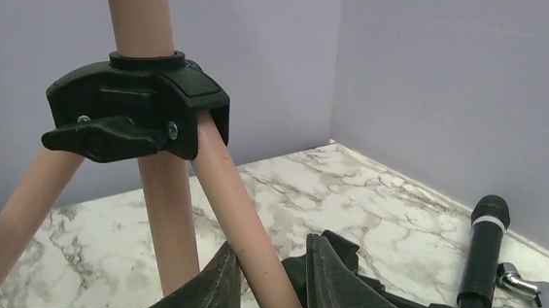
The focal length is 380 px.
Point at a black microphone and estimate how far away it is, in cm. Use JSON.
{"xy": [483, 253], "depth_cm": 41.4}
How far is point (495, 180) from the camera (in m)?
0.522
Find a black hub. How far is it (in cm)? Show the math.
Pixel: (138, 107)
Edge pixels: (50, 107), (228, 107)
Apparent size = 228 - 50 = 178 px
Real size ≈ 6.2 cm
Depth = focal length · real size / apparent size = 380 · 6.2 / 178 = 13.2 cm
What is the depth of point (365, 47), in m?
0.660
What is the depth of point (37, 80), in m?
0.480
